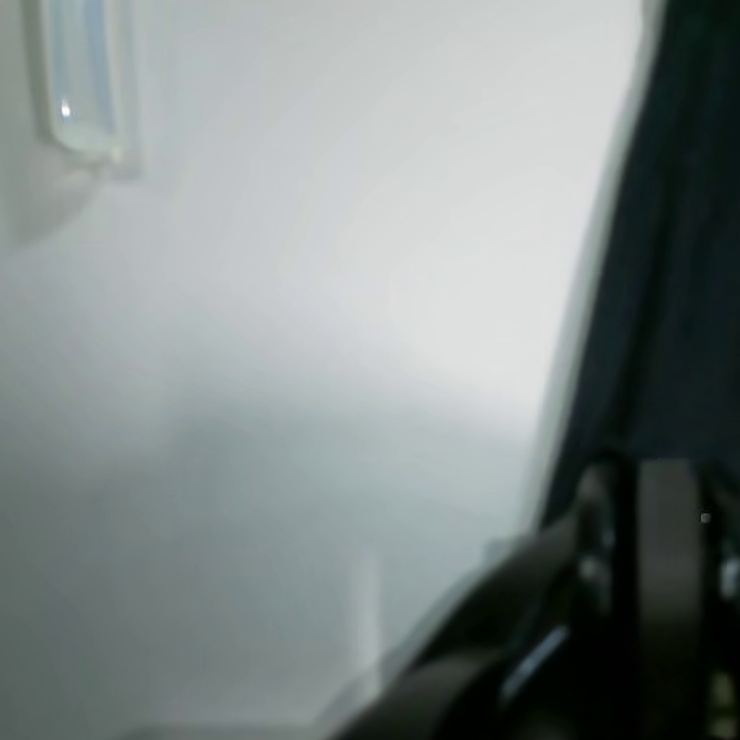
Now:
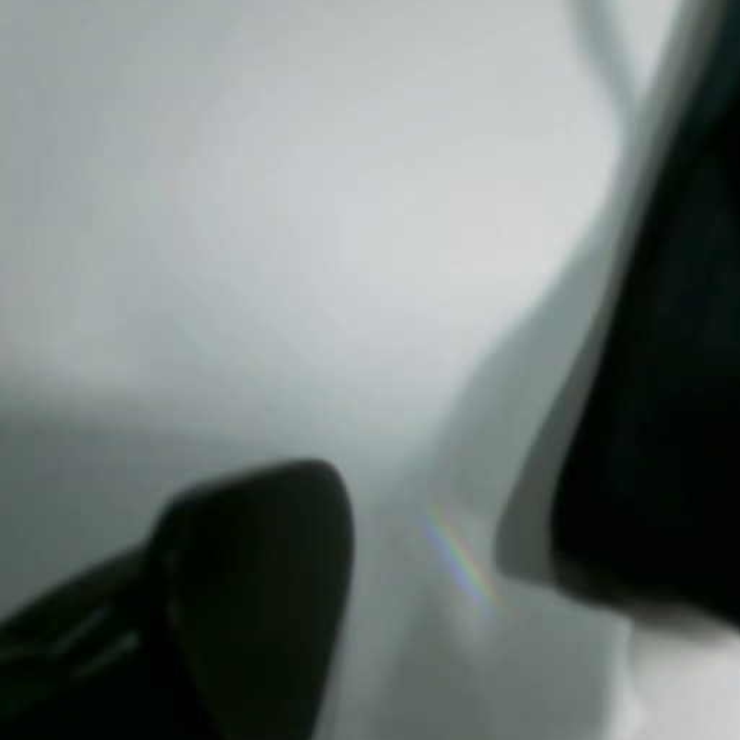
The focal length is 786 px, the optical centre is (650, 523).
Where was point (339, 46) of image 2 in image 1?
[293, 483]
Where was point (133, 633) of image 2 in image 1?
on the gripper
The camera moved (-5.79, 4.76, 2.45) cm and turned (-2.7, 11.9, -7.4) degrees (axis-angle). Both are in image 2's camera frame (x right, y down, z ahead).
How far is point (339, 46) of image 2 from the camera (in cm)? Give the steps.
Same point in image 1: (293, 483)
Lens distortion: small
With the camera's turn undone = (293, 483) rotated by (2.7, -11.9, 7.4) degrees = (82, 375)
Shift in y = 375 - 46 = 329 px
Pixels from centre = 375 - 523 = -148 px
Depth = (focal length * move down - pixels from centre * move ahead) / shift = (786 * 4.76 - (-148) * 2.45) / 329 = (3741.36 - (-362.6)) / 329 = 4103.96 / 329 = 12.5 cm
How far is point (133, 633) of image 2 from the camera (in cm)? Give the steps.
Same point in image 1: it moves with the camera, so can't triangulate
Depth by eye ≈ 6.6 cm
